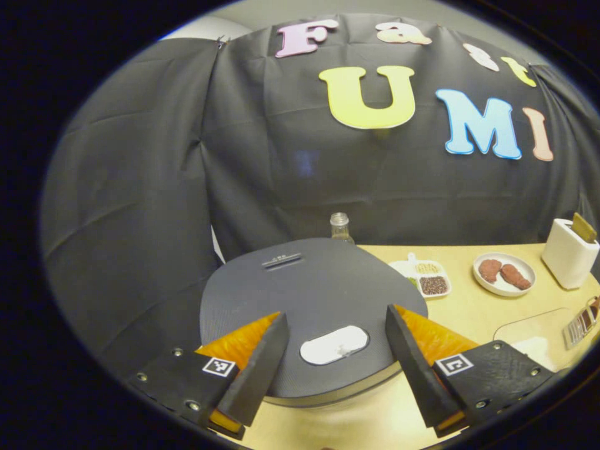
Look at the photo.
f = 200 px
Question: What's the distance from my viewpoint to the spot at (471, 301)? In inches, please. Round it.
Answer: 12

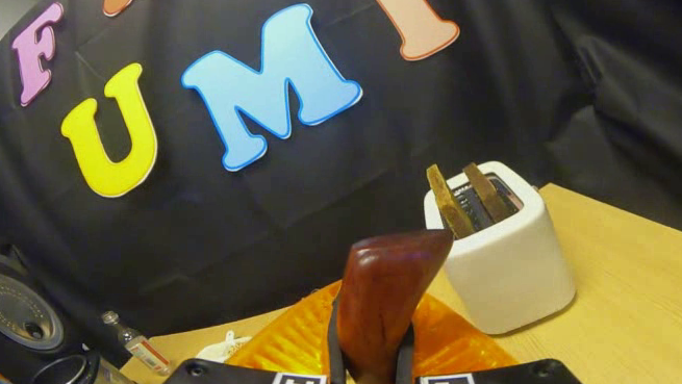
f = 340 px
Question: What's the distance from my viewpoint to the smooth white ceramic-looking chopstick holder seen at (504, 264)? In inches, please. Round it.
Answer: 11

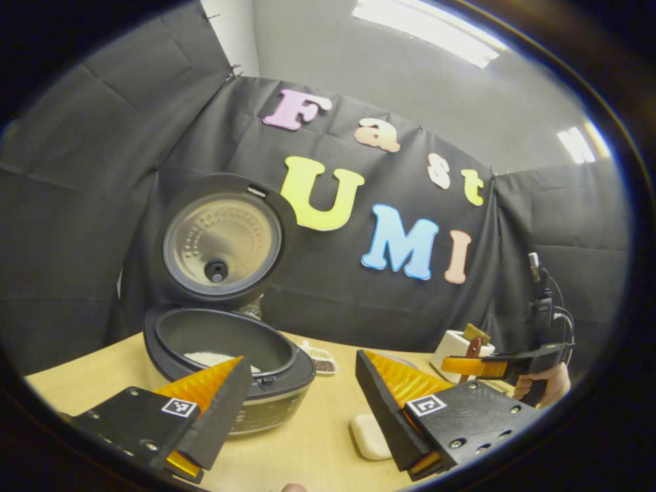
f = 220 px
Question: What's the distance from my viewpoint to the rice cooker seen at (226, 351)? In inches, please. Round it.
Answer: 14

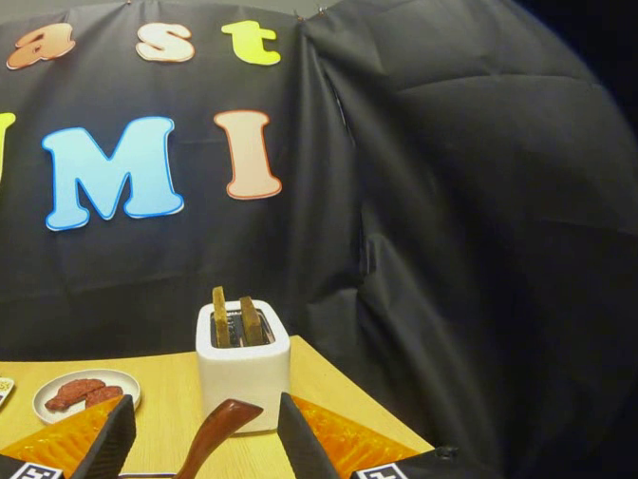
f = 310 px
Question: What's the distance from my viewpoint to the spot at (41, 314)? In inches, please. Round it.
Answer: 18

